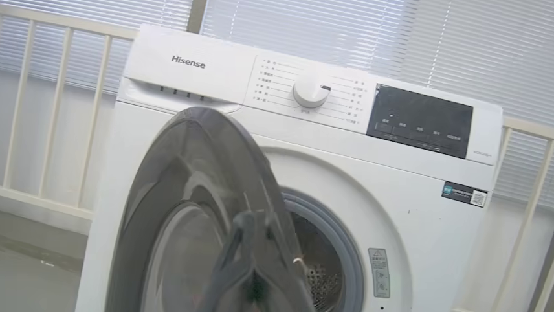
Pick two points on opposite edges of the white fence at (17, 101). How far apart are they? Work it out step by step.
Physical size ~ 69.4 cm
Opposite edges: (4, 197), (30, 10)
Size in the image = sqrt((30 - 4)**2 + (197 - 10)**2) = 189 px
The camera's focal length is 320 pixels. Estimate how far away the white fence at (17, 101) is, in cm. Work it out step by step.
Depth = focal length * physical size / size in the image = 320 * 69.4 / 189 = 117.5 cm
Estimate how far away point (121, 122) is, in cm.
49.6
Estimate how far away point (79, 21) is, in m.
1.093
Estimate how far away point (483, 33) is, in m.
1.070
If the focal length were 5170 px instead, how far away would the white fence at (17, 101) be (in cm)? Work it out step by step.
Depth = focal length * physical size / size in the image = 5170 * 69.4 / 189 = 1898.4 cm
